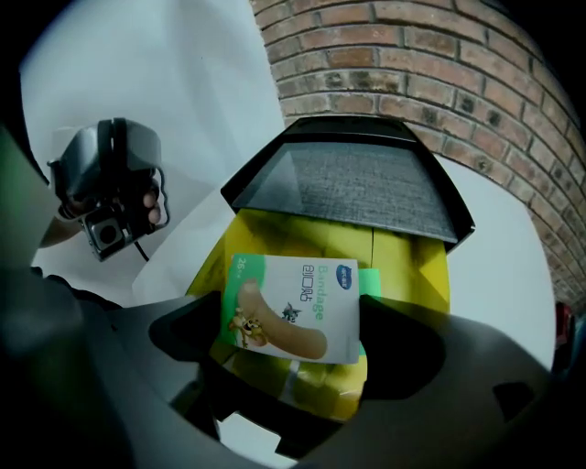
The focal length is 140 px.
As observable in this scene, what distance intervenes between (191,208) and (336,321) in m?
0.35

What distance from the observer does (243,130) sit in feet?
1.05

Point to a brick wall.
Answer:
(412, 56)

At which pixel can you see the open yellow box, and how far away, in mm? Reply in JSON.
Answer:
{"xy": [407, 270], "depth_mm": 111}

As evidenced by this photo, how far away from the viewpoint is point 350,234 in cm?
15.0

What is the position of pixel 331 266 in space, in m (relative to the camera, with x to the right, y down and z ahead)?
(0.026, 0.023, 0.083)

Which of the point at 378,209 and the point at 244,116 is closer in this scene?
the point at 378,209

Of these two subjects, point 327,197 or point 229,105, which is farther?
point 229,105

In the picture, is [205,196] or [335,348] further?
[205,196]

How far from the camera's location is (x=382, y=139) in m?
0.15

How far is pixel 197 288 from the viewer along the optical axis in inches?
4.03

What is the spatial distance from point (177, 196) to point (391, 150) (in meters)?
0.39

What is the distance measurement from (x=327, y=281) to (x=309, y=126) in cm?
23.0

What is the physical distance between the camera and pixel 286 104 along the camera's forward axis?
0.35 m

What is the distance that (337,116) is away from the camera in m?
0.21

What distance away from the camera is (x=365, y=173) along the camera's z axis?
0.400 feet

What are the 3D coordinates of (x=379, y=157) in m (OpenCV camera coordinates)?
(0.104, -0.085, 0.136)

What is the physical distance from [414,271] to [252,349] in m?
0.15

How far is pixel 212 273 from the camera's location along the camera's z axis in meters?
0.12
